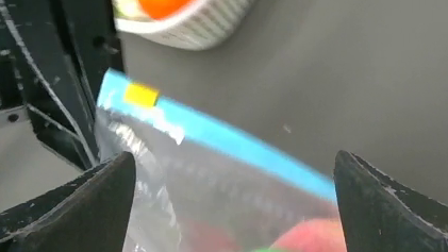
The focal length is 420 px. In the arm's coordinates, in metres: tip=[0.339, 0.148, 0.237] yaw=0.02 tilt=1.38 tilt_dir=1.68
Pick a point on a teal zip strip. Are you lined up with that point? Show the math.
Teal zip strip: at (225, 149)
Going straight down, the gripper lands at: (355, 250)
Offset right in the picture ≈ -0.023 m
Offset up in the picture ≈ 0.021 m
Picture right, in the arm's axes = (cos(yaw), sin(yaw)) = (cos(0.02), sin(0.02)) = (1.000, 0.020)
Picture up, in the arm's axes = (-sin(yaw), cos(yaw)) = (-0.020, 1.000)
Move = offset right × picture right + offset up × picture up = -0.023 × (1.000, 0.020) + 0.021 × (-0.020, 1.000) = (-0.023, 0.021) m
Target = tip + move = (0.339, 0.148) + (-0.023, 0.021) = (0.316, 0.169) m
Length of the move = √((-0.023)² + 0.021²) = 0.031 m
Lined up (within 0.02 m)? 0.031 ≥ 0.02, so no
